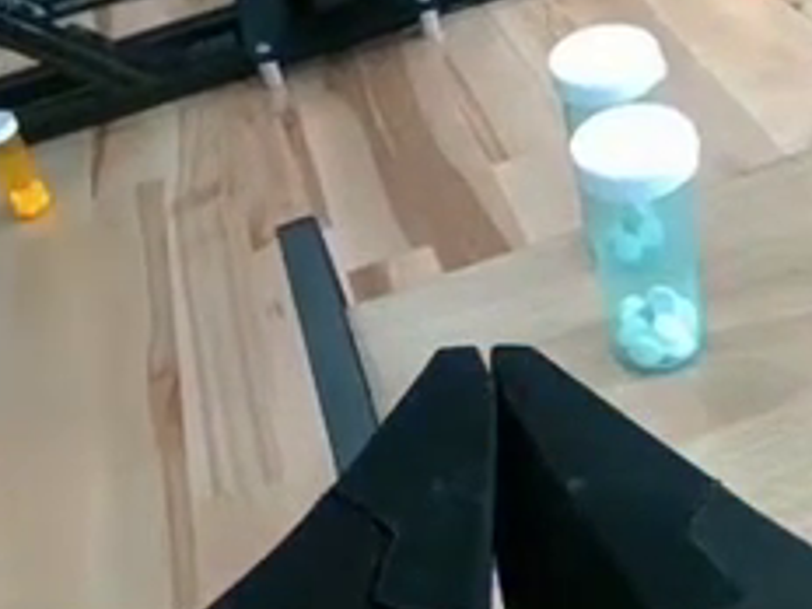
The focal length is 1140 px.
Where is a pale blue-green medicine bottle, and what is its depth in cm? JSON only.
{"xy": [631, 141], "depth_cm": 24.3}
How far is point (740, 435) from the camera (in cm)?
25.1
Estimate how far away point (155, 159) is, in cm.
68.1
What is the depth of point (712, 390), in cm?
26.3
